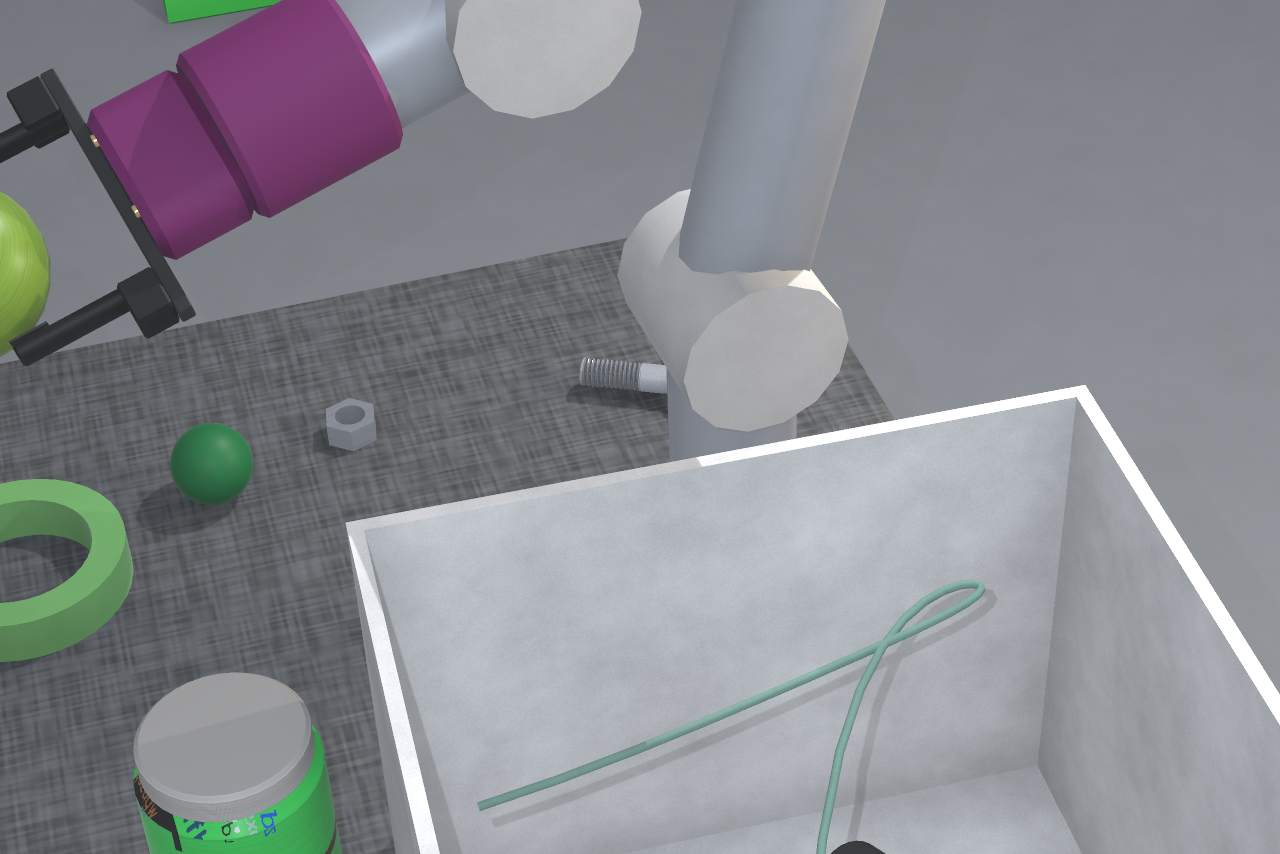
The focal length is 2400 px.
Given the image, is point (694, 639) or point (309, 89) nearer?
point (309, 89)

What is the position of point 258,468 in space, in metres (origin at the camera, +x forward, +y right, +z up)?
(1.281, -0.204, -0.022)

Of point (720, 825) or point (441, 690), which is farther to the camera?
point (720, 825)

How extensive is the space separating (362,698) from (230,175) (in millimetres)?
329

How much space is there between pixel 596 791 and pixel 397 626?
14.1 centimetres

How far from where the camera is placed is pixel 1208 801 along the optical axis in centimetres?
89.6

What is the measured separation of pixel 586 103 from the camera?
2.755 m

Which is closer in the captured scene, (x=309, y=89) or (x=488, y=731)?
(x=309, y=89)

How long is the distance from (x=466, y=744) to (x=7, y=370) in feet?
1.592

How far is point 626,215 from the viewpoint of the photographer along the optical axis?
2.579 metres

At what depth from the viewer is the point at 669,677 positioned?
3.286ft

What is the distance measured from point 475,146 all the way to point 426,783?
69.02 inches

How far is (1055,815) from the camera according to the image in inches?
42.24

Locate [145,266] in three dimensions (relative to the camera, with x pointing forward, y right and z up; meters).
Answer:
(2.537, -0.523, 0.170)

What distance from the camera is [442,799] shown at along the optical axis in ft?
3.328

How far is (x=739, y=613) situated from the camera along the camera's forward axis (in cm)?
98.8

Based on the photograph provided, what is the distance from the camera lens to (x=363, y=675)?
116.0 cm
